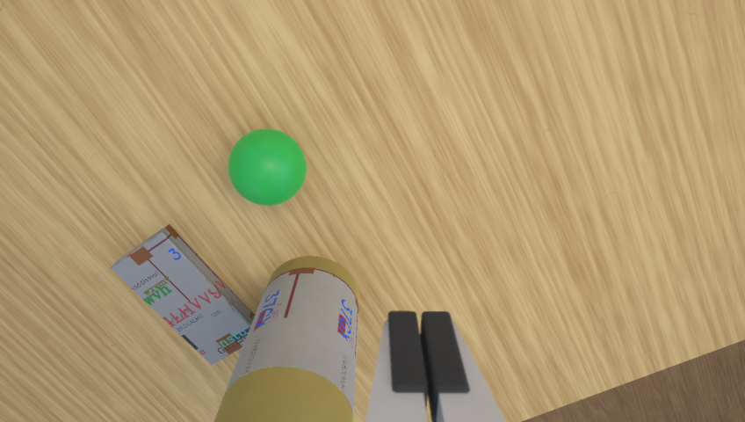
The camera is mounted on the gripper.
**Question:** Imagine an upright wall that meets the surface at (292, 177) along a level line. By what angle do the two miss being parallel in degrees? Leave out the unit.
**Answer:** 41

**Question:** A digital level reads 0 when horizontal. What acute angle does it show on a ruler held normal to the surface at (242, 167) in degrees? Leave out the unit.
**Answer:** 60

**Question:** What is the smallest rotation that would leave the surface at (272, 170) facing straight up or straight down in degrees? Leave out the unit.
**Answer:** 23

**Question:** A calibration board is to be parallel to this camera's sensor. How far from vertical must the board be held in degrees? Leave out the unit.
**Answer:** 66

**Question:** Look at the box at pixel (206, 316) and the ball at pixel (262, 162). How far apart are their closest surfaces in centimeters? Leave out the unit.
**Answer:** 6.4

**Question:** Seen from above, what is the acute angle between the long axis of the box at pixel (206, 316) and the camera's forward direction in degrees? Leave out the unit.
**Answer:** 34

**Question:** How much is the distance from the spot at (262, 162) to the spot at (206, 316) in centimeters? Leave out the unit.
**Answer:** 13.2

